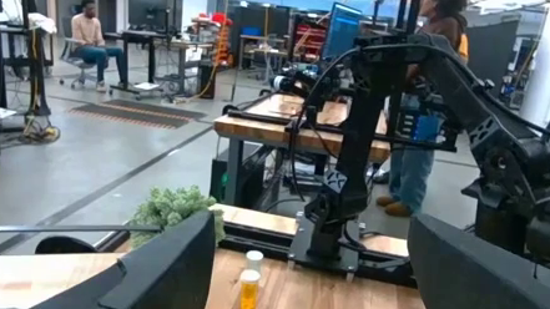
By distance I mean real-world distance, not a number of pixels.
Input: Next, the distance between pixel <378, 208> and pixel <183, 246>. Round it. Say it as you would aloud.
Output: Three hundred four centimetres.
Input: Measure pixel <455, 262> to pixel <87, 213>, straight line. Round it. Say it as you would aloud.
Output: Two hundred seventy-four centimetres.
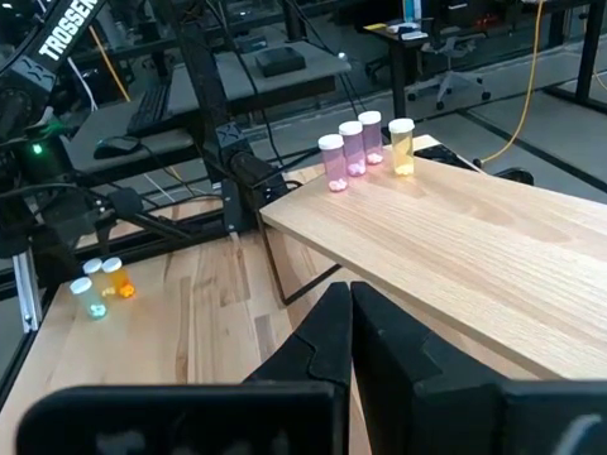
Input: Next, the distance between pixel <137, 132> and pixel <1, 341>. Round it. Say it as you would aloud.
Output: Sixty centimetres.
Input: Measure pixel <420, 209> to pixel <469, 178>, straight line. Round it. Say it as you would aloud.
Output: Eight centimetres.
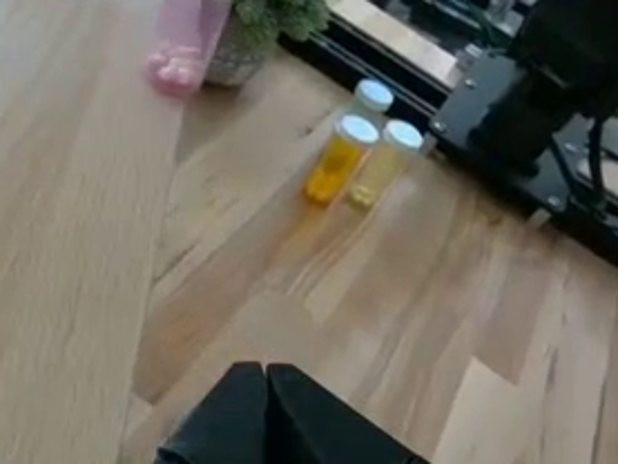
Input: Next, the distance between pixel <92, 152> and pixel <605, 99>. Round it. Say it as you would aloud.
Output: Forty-six centimetres.
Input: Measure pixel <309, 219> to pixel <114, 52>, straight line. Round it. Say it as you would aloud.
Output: Twenty-four centimetres.
